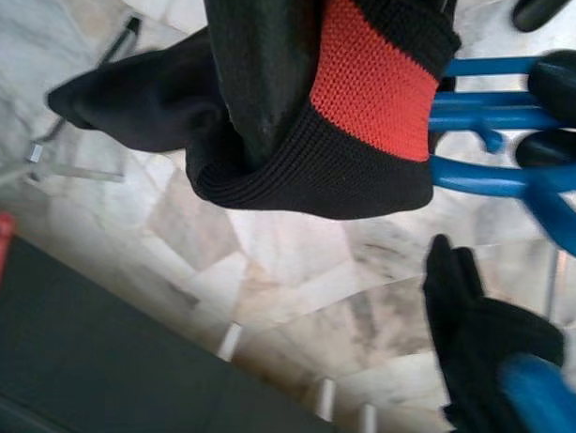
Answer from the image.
If you measured straight from the spot at (x=568, y=314) to the spot at (x=386, y=368) with a ruler, what would you get?
=> ~53.8 cm.
Find which of the spot at (x=354, y=256) and the spot at (x=386, y=368) lies farther from the camera.
=> The spot at (x=386, y=368).
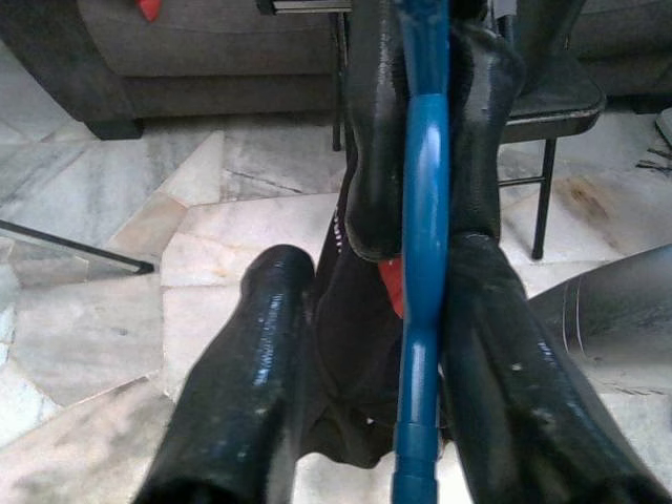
If you measured straight from the spot at (x=432, y=278) to the spot at (x=218, y=74) with a ruler, what would you get?
=> ~104.8 cm.
Find which of the spot at (x=156, y=44) and the spot at (x=278, y=181) lies farther from the camera.
=> The spot at (x=278, y=181).
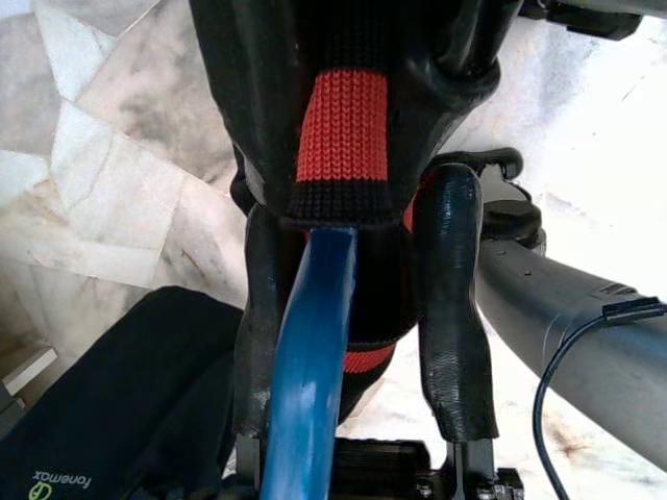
If you measured straight from the spot at (x=19, y=290) to the spot at (x=642, y=374) with a ruler, what would you get?
=> ~131.9 cm.
Find which of the spot at (x=71, y=308) and the spot at (x=642, y=374) lies farther from the camera.
=> The spot at (x=71, y=308).
